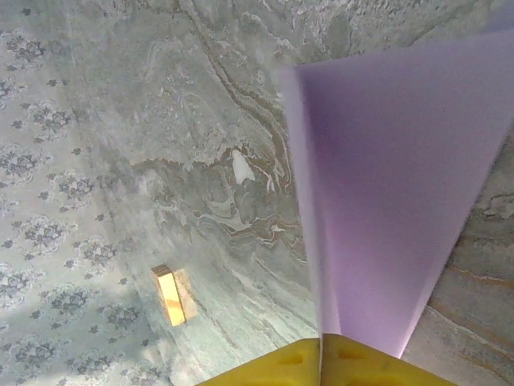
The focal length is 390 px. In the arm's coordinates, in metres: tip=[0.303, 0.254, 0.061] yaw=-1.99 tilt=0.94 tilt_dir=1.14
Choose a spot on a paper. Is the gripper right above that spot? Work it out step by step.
Paper: at (398, 130)
Going straight down, the gripper lands at: (440, 286)
Offset right in the image ≈ -0.017 m
Offset up in the image ≈ 0.045 m
Image right, in the arm's axes = (cos(yaw), sin(yaw)) = (cos(-1.99), sin(-1.99)) = (-0.407, -0.913)
Image up, in the arm's axes = (-sin(yaw), cos(yaw)) = (0.913, -0.407)
Move = offset right × image right + offset up × image up = -0.017 × (-0.407, -0.913) + 0.045 × (0.913, -0.407) = (0.048, -0.003) m
Goal = tip + move = (0.303, 0.254) + (0.048, -0.003) = (0.351, 0.251) m
Length of the move = √(0.048² + (-0.003)²) = 0.048 m
Lined up (within 0.02 m)? 0.048 ≥ 0.02, so no
